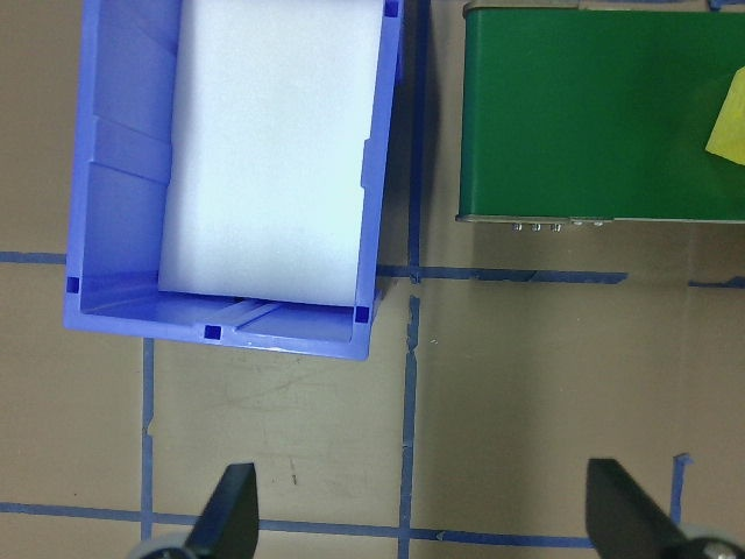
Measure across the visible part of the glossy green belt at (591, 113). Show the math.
Real span ≈ 18.0 cm
Edges: (463, 111), (715, 116)
Apparent span = √((715 - 463)² + (116 - 111)²) = 252 px
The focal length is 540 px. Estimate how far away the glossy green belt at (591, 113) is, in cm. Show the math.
Depth = focal length · real span / apparent span = 540 · 18.0 / 252 = 38.6 cm
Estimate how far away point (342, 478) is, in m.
0.49
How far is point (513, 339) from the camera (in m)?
0.47
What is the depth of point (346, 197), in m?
0.44
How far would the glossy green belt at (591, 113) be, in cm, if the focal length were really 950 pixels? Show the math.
Depth = focal length · real span / apparent span = 950 · 18.0 / 252 = 67.9 cm
